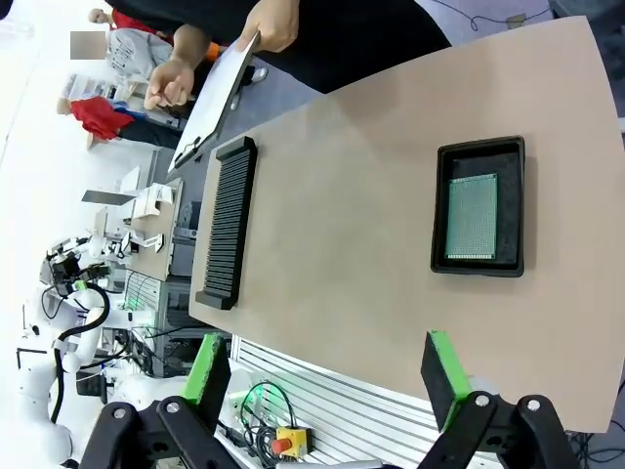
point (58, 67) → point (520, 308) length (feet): 19.6
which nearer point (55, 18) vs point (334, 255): point (334, 255)
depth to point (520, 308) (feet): 1.3
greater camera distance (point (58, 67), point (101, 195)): point (58, 67)
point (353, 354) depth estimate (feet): 2.0
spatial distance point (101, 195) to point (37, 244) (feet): 10.2
